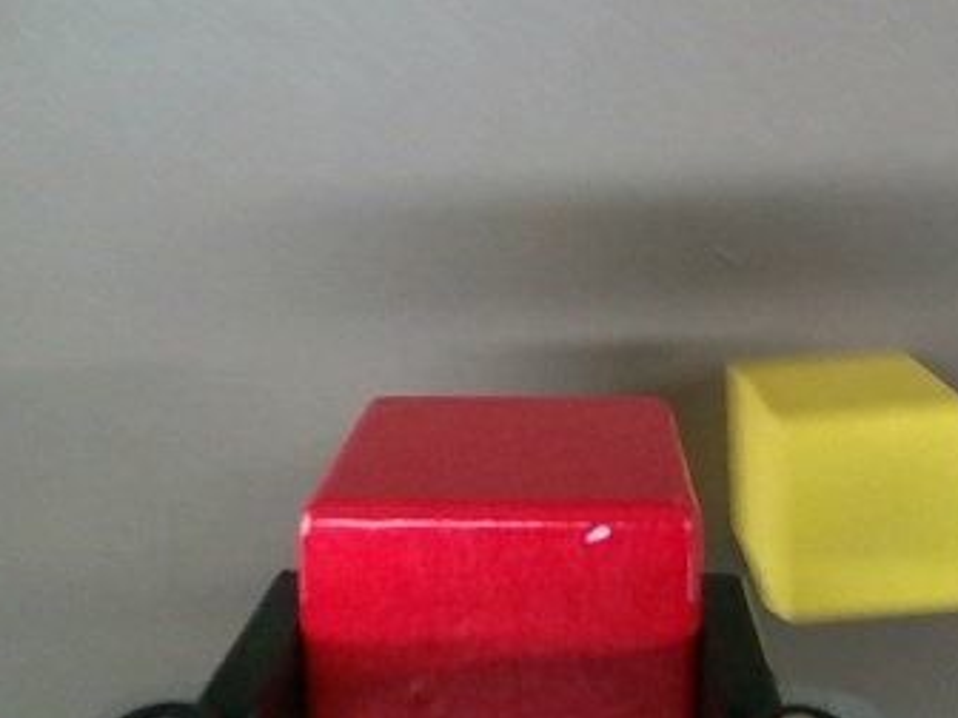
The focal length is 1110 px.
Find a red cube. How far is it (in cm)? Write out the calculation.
Pixel: (500, 614)
Edge pixels: (300, 633), (697, 633)
Span in pixels = 697 - 300 = 397 px
Physical span ~ 5.1 cm
Distance = focal length * physical span / span in pixels = 1110 * 5.1 / 397 = 14.3 cm
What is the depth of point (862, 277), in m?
0.298
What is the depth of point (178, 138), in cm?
28.3
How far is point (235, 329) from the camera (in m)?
0.292
